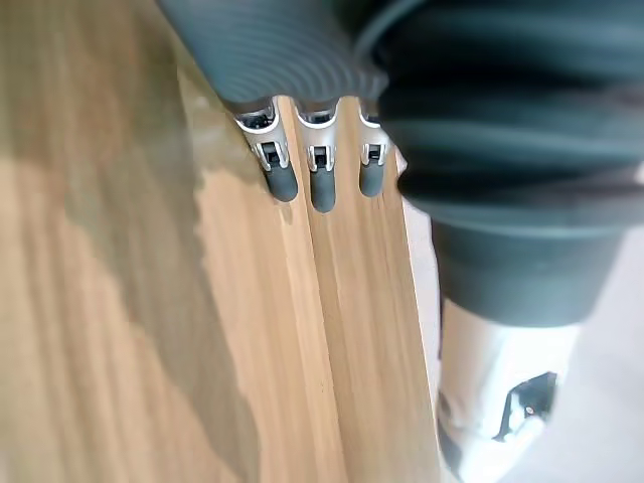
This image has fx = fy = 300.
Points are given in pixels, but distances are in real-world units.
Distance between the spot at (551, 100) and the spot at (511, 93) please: ~0.6 cm.
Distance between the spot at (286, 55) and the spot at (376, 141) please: ~7.9 cm.
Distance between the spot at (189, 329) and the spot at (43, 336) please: ~4.0 cm.
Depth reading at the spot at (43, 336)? ~8.3 cm.
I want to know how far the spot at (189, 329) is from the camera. ~11.2 cm.
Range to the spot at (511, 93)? ~4.5 cm.
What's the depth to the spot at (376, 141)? ~13.5 cm.
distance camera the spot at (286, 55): ~6.2 cm.
